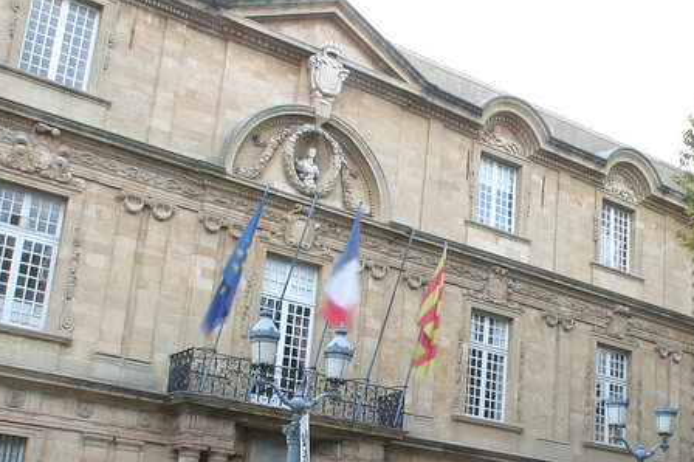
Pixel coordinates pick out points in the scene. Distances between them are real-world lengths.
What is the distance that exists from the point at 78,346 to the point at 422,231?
776cm

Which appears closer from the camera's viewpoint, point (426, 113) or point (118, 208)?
point (118, 208)

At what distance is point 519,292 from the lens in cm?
2418

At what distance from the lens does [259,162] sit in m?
21.9

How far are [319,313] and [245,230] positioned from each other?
3311 millimetres

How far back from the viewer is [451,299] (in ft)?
76.1

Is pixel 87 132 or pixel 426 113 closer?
pixel 87 132

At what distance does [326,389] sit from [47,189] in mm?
6149

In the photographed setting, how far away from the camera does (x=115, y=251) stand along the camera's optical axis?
1996 centimetres

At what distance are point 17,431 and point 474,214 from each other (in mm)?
10974

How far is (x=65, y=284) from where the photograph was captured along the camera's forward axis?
19.3 metres

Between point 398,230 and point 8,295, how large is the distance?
25.8 ft

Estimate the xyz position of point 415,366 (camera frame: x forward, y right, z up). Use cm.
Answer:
(1965, 131, -256)

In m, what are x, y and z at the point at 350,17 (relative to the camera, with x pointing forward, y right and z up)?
(23.78, 0.16, 4.68)

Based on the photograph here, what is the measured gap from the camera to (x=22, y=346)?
61.1 ft

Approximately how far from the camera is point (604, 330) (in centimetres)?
2527

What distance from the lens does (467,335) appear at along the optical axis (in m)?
23.1

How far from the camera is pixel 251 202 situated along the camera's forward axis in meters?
21.5

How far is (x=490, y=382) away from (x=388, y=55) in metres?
7.77

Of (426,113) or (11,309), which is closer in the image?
(11,309)

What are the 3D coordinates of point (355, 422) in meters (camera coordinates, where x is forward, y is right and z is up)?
(20.36, 0.18, -3.73)
